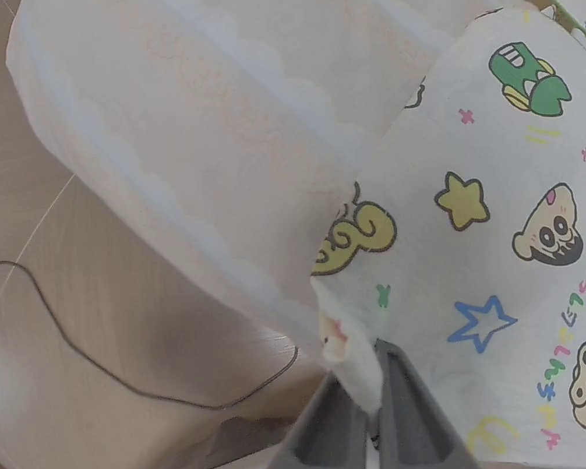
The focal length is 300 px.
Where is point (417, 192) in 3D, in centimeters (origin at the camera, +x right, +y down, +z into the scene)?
(4.5, -1.5, 10.4)

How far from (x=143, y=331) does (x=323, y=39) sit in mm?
555

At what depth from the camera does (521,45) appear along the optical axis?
10.5cm

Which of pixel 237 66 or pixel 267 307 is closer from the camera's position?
pixel 237 66

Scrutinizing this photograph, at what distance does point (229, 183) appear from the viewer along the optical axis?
0.123m

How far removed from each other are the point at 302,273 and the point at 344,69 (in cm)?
8.8

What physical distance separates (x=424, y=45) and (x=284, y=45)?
0.224ft

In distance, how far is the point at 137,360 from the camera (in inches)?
20.48

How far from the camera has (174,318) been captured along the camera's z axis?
20.55 inches

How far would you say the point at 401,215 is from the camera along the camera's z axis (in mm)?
105

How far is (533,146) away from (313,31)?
0.114 metres

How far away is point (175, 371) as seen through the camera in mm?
515

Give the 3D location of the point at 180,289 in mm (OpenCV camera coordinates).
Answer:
(-194, 95, 523)

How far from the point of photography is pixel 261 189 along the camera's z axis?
0.387 ft

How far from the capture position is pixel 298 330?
144mm

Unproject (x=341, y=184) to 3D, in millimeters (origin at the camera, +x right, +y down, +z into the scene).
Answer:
(18, -19, 113)

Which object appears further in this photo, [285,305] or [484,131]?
[285,305]

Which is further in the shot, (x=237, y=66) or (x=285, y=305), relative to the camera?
(x=285, y=305)

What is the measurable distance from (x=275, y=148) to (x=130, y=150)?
76 millimetres

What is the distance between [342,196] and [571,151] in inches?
4.63

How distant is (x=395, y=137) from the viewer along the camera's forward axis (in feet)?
0.362
